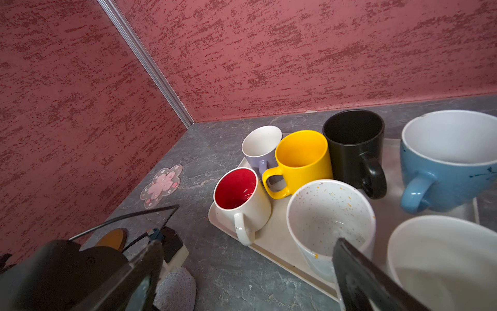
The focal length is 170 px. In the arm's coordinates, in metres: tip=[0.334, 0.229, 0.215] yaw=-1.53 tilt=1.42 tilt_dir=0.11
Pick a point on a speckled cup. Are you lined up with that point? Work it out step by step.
Speckled cup: at (328, 215)
Going straight down, the gripper lands: below the image
Offset right in the image ≈ 0.062 m
Offset up in the image ≈ 0.111 m
Image right, in the arm's axes = (cos(yaw), sin(yaw)) = (cos(-1.53), sin(-1.53)) = (0.041, -0.999)
Image up, in the arm's axes = (-sin(yaw), cos(yaw)) = (0.999, 0.041)
Move = offset right × image right + offset up × image up = 0.062 × (0.041, -0.999) + 0.111 × (0.999, 0.041) = (0.113, -0.057) m
Goal = tip + move = (0.334, 0.229) + (0.113, -0.057) = (0.447, 0.172) m
Length of the move = √(0.113² + (-0.057)²) = 0.127 m
Lined up (within 0.02 m)? 0.127 ≥ 0.02, so no
